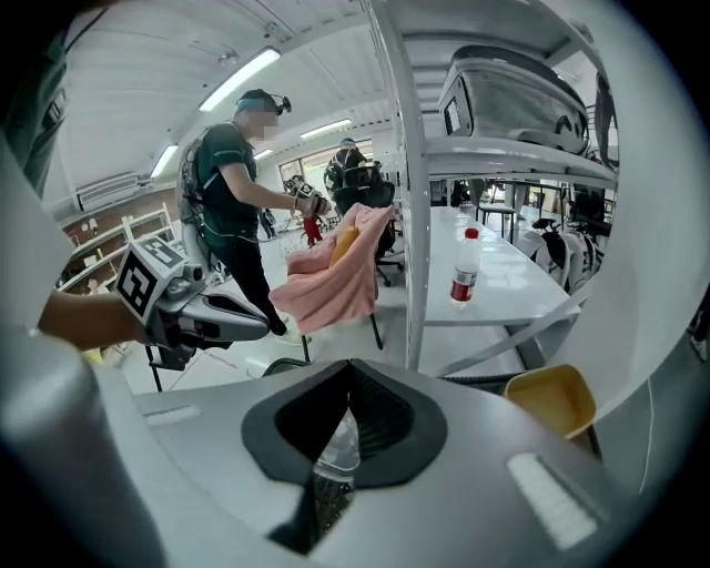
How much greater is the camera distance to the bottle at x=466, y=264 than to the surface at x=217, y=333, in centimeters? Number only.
19.2
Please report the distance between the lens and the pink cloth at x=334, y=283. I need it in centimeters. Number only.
76.3
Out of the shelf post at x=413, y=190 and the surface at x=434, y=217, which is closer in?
shelf post at x=413, y=190
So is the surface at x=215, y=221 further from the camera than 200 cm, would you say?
No.
